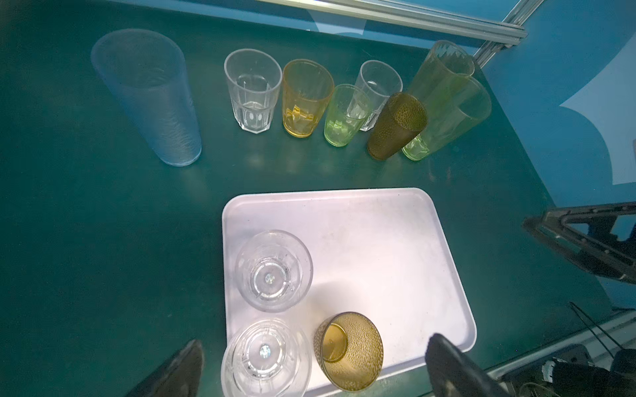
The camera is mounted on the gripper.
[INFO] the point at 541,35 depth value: 57.2 cm.
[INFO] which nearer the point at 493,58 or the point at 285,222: The point at 285,222.
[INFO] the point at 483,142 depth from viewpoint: 54.5 cm.
